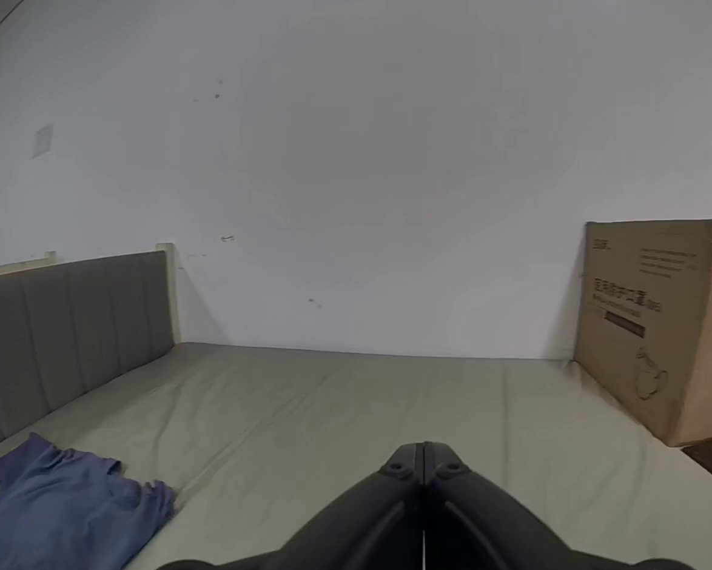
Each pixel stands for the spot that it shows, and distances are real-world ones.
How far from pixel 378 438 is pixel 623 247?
822 millimetres

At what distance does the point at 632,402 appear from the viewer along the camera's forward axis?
641mm

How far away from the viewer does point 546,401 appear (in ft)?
2.43

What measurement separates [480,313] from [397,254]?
1.120 feet

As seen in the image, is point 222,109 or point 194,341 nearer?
point 222,109

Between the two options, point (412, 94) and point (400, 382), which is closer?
point (400, 382)

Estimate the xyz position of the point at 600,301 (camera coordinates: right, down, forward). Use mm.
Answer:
(748, 42, 881)

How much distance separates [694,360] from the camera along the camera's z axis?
44.2 cm

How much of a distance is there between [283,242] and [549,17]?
1.27 meters

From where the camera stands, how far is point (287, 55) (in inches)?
42.56

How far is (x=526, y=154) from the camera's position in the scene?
98.9cm

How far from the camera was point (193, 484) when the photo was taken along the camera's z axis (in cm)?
48.2

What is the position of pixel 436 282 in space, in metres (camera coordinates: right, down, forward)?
(0.261, -0.008, 1.105)

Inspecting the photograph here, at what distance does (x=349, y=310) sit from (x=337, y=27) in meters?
1.02

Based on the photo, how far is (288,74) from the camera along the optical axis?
1.09 meters

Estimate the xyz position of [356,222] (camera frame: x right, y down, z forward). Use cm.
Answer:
(-0.2, -20.3, 112.3)

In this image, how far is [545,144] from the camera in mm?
968

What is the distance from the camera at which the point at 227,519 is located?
0.41m

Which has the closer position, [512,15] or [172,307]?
[512,15]

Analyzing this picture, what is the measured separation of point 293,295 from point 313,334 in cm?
15.3

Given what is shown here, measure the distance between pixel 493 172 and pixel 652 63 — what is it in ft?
2.77
